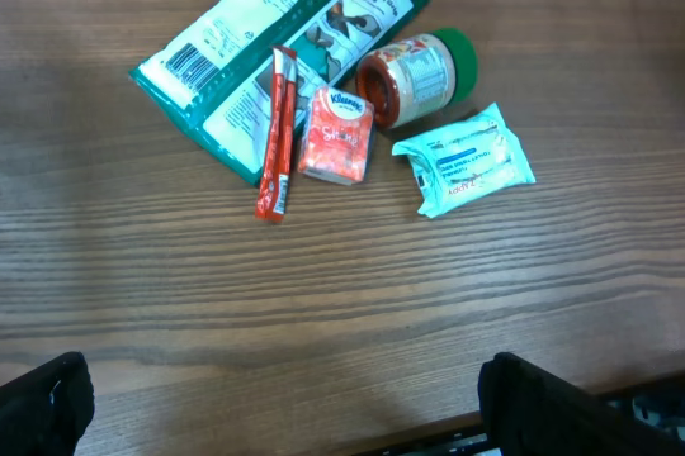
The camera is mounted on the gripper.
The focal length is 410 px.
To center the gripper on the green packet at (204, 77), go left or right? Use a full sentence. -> To reach the green packet at (204, 77), the hand has to go left.
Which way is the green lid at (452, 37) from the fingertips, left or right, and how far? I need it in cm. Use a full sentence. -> Compared with the fingertips, the green lid at (452, 37) sits off to the side by 13 cm to the right.
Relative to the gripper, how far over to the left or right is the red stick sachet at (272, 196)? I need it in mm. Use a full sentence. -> To be in line with the red stick sachet at (272, 196), the fingertips should slide 16 mm to the left.
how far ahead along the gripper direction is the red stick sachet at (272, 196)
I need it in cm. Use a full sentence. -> Looking down the gripper's axis, the fingertips are behind the red stick sachet at (272, 196) by 24 cm.
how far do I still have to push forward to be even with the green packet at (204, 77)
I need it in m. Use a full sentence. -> Along the tool axis, the green packet at (204, 77) sits beyond the tool tip by 0.29 m.
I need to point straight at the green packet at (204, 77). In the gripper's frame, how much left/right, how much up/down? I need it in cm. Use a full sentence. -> It's 7 cm to the left and 3 cm up in the gripper's frame.
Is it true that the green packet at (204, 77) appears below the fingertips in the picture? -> No.
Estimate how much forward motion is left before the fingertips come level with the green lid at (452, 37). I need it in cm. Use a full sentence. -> Along where the gripper points, the separation between its tips and the green lid at (452, 37) is 31 cm.
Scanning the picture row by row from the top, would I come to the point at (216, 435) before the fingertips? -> No.
